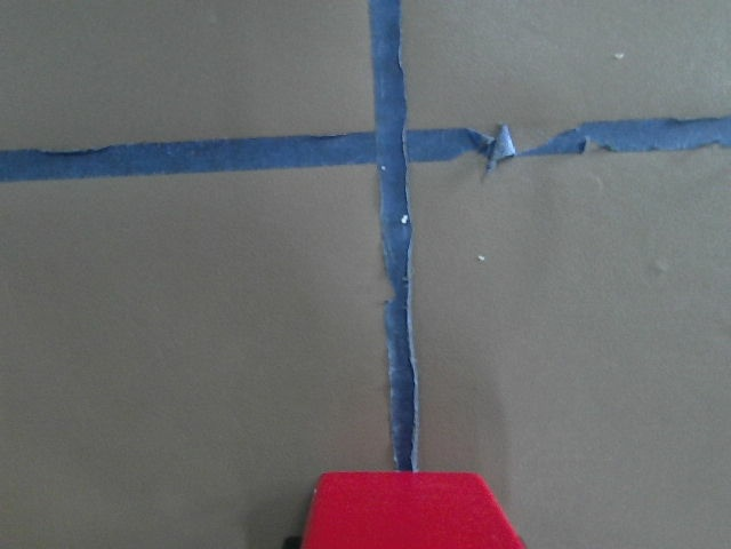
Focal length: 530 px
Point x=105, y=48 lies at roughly 16.8 centimetres from the camera.
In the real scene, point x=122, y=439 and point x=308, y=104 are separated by 12.0 centimetres, point to point.
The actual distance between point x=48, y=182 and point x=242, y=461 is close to 10.7 centimetres.
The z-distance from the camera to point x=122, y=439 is 16.6 centimetres.
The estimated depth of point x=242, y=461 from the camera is 16.6 centimetres.
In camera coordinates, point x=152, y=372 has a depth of 16.7 centimetres.
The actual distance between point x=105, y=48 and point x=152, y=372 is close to 10.4 centimetres.
